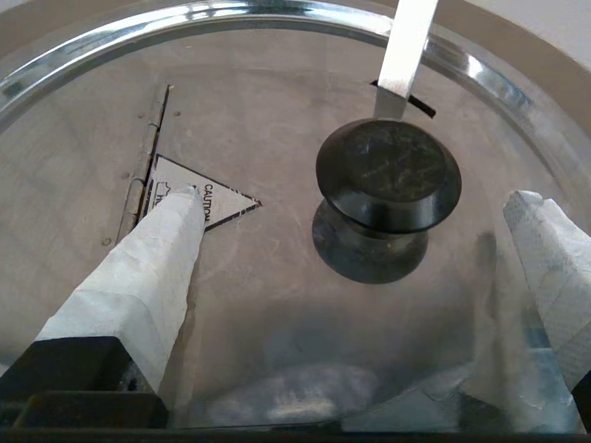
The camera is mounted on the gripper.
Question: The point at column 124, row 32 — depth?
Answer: about 18.1 cm

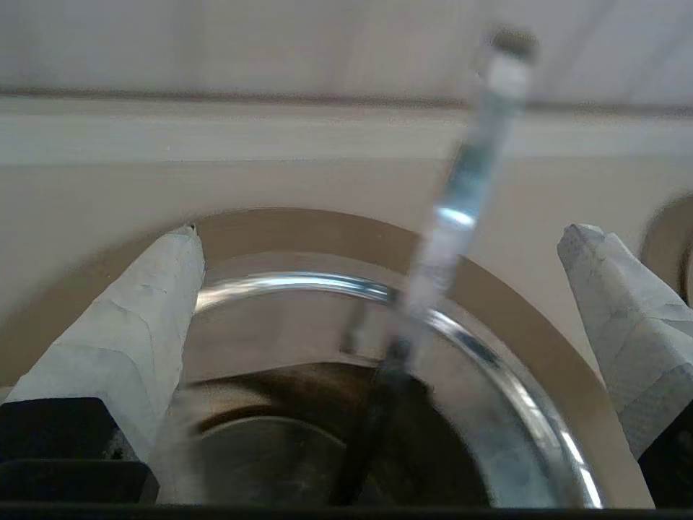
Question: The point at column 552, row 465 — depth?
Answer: about 21.5 cm

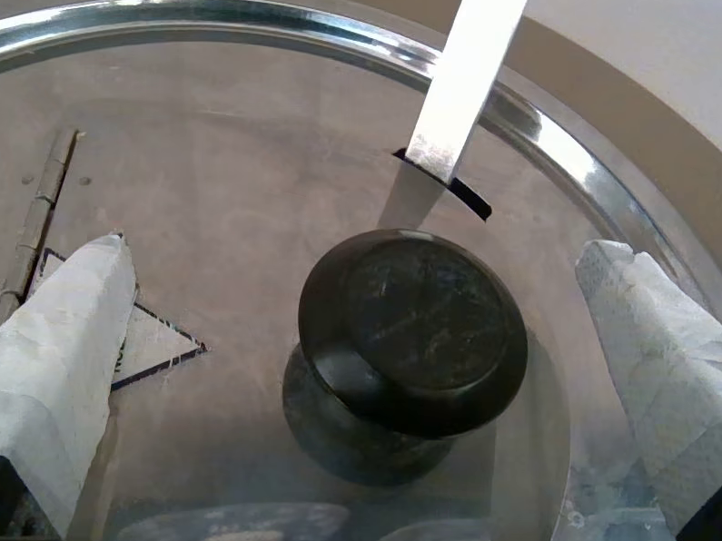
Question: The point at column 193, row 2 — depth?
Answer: about 18.1 cm

